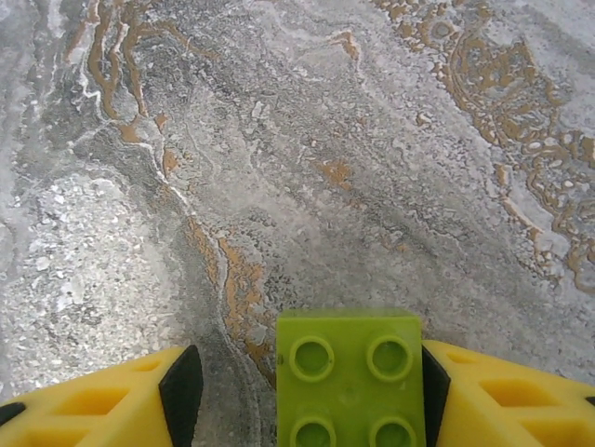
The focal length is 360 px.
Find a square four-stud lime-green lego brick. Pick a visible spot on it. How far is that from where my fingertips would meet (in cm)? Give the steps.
Where the fingertips would meet: pixel (302, 361), depth ≈ 9.3 cm
Square four-stud lime-green lego brick: pixel (350, 381), depth ≈ 7.7 cm
Forward = object depth − fingertip depth = 7.7 − 9.3 = -1.6 cm
Right of the fingertips ≈ 1.0 cm
Down from the fingertips ≈ -0.2 cm
Straight-line distance = √(forward² + right² + down²) = √((-1.6)² + 1.0² + (-0.2)²) = 1.9 cm
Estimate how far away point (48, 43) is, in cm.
11.2
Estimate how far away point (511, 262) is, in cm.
9.7
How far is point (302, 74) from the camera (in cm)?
10.7
